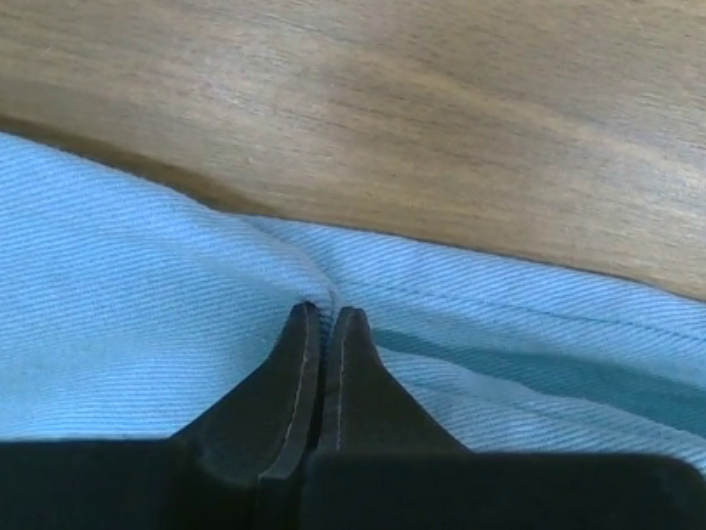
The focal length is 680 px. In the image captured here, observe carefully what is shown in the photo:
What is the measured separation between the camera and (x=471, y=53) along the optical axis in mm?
158

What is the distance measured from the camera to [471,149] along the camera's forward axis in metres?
0.163

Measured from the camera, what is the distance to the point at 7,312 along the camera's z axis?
6.42 inches

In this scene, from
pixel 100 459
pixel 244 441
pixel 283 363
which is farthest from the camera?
pixel 283 363

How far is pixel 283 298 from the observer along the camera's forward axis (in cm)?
15.5

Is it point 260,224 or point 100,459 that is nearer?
point 100,459

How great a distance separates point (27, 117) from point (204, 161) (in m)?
0.045

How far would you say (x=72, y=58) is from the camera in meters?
0.163

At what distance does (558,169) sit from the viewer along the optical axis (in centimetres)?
16.3

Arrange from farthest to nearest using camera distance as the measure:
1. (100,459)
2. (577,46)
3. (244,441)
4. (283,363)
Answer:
(577,46), (283,363), (244,441), (100,459)

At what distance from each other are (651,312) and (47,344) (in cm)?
14.5

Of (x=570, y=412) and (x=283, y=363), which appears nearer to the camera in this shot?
(x=283, y=363)

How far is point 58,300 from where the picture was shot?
0.162 metres

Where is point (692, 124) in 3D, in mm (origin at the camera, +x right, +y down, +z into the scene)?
(81, -33, 159)

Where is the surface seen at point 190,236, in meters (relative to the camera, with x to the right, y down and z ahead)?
(-0.037, -0.007, 0.155)

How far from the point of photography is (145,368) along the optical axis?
0.531ft

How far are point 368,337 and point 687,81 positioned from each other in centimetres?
10.0

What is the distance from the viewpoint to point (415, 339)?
6.62 inches

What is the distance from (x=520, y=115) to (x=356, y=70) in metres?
0.040

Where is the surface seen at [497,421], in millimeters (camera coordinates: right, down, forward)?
(33, 36, 157)

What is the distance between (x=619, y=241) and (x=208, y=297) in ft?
0.327

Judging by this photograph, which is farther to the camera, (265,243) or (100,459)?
(265,243)

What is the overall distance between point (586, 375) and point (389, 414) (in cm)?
9.7
